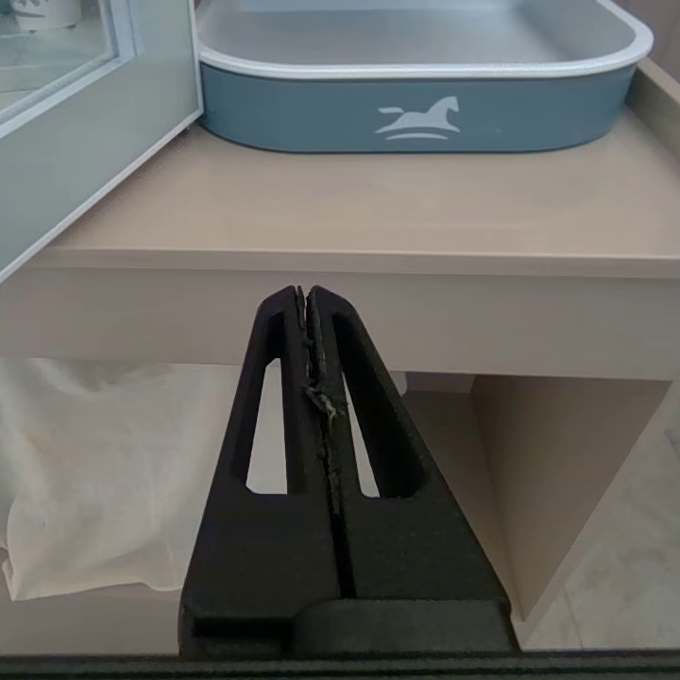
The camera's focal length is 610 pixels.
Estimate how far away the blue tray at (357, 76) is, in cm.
42.8
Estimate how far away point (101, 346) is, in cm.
42.6
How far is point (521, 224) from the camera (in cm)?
36.5
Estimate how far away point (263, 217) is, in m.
0.381
